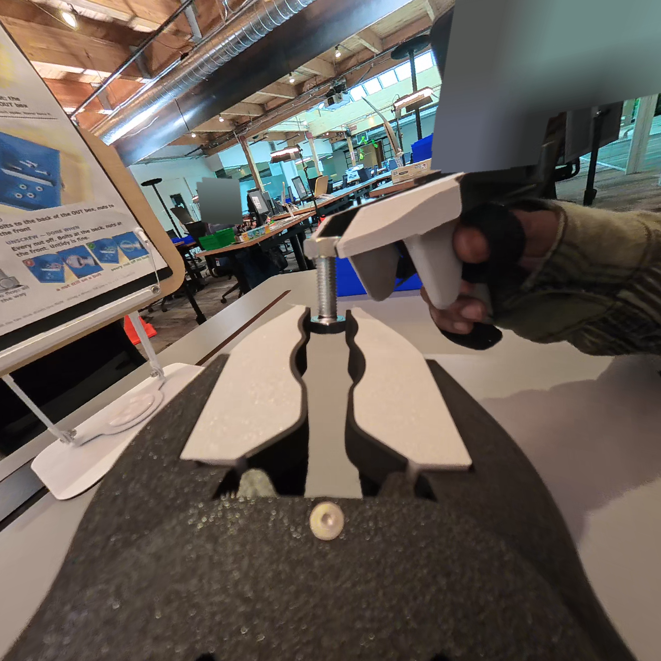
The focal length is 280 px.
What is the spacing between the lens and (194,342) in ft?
1.993

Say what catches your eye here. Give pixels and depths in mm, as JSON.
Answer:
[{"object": "silver bolt", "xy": [326, 286], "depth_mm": 125}, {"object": "silver hex nut", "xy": [319, 247], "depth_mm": 119}, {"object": "instruction board", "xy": [71, 214], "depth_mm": 340}, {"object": "grey table", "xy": [536, 447], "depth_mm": 215}]

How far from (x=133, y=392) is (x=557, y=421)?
57.8 cm

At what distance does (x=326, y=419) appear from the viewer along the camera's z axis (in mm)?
302

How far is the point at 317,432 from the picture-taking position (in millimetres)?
289

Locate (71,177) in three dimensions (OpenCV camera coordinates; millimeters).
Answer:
(-321, -190, 345)

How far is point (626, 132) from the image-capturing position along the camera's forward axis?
4051mm

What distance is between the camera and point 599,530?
0.164 meters

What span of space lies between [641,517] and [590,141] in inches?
70.56

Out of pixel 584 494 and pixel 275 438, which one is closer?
pixel 275 438

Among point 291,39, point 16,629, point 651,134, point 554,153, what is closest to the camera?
point 554,153

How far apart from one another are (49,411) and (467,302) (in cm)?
130.5

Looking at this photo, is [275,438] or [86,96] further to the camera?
[86,96]

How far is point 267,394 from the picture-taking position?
79 millimetres

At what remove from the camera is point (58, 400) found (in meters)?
0.949

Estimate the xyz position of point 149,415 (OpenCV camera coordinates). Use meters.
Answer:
(-0.258, 0.121, 0.397)

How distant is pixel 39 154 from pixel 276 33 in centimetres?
482.6

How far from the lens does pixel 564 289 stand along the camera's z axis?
0.163 meters
